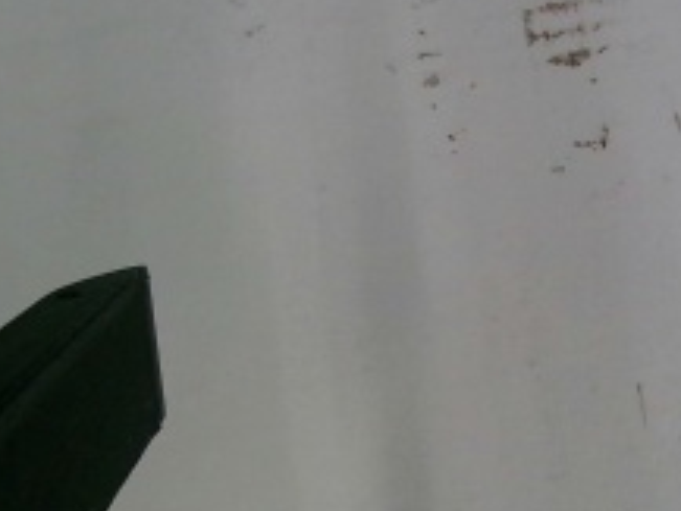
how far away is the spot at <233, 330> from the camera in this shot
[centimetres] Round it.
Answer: 24 cm.
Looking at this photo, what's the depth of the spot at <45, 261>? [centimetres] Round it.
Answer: 25 cm.
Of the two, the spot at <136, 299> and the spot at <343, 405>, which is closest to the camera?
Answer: The spot at <136, 299>.
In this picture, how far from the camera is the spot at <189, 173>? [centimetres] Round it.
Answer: 25 cm.
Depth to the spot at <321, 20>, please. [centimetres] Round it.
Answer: 26 cm.
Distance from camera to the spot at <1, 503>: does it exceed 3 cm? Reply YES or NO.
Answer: YES.
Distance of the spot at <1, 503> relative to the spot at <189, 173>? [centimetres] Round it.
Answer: 19 cm.
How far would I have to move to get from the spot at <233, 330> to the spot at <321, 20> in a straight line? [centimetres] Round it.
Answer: 12 cm.
